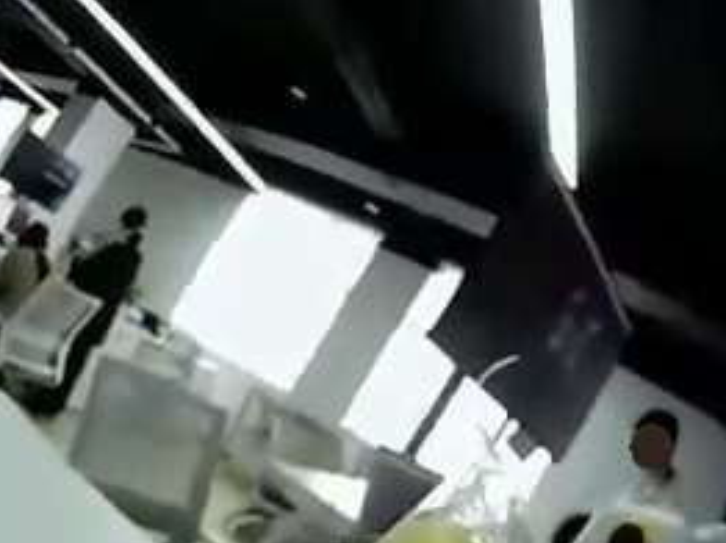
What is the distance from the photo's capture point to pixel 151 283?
537.7cm

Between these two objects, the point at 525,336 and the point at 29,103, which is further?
the point at 29,103

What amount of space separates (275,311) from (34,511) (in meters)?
4.325

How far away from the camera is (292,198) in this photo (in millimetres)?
5488

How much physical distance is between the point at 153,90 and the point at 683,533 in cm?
572.9

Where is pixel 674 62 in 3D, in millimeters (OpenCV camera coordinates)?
(1206, -896, 2013)

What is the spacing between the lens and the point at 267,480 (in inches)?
89.84

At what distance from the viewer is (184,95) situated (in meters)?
4.253

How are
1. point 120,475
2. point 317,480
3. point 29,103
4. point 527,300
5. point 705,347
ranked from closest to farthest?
point 527,300 < point 120,475 < point 317,480 < point 705,347 < point 29,103

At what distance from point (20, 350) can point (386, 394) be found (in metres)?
2.824

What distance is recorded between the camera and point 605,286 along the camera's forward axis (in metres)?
1.115

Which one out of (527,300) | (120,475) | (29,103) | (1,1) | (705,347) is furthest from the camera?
(29,103)

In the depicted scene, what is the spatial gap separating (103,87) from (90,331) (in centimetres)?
328.6

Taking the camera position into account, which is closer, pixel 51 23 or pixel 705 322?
pixel 705 322

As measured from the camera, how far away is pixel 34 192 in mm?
3081

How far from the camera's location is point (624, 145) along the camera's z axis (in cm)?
264.1

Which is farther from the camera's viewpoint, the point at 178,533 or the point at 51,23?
the point at 51,23

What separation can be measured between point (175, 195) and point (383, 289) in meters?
2.433

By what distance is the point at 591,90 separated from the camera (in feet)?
8.006

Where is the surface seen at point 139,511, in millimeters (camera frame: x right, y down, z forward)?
(-575, 578, 1313)

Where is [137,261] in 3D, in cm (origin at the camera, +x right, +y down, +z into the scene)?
(-131.9, -9.5, 327.0)

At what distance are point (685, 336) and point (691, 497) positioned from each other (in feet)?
3.701

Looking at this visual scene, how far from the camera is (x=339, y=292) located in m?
4.974
